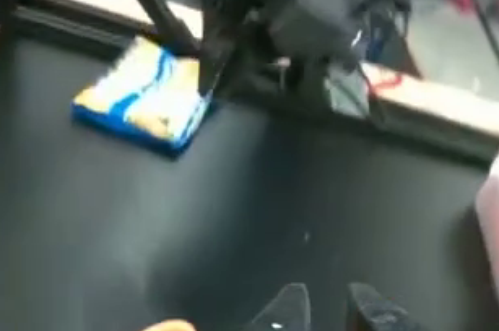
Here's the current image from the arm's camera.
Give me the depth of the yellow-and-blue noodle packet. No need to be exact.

around 522mm

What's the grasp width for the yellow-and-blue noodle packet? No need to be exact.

around 106mm

